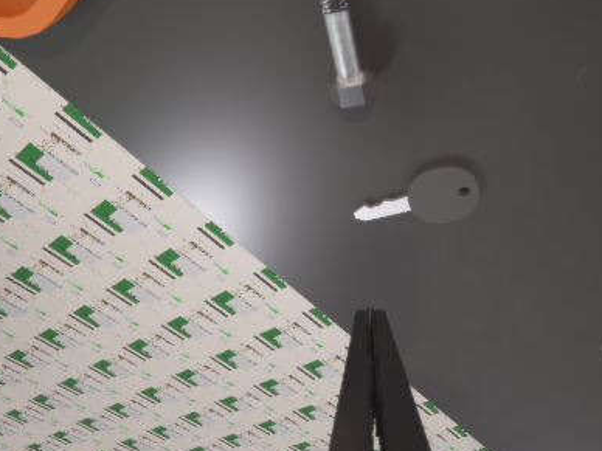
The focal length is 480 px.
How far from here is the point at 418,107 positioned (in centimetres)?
15.2

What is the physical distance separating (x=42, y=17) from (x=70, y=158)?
1.084m

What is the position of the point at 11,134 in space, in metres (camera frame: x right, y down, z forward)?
(-0.633, -0.204, 1.096)

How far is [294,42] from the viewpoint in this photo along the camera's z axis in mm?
143

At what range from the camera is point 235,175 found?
180mm

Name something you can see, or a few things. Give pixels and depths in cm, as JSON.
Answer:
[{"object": "key", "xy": [432, 196], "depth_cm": 17.1}, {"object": "bolt", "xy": [335, 10], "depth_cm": 12.6}]

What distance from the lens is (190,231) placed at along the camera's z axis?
1231mm

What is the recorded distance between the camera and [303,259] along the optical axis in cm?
20.5

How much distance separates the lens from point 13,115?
1.062 meters

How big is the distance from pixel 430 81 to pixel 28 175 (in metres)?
1.230

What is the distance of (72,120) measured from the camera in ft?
3.449

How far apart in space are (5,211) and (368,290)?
1298 millimetres

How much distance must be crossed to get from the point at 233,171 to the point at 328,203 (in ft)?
0.123

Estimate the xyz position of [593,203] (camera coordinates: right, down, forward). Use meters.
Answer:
(0.108, -0.008, 0.168)

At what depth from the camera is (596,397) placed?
9.80 inches
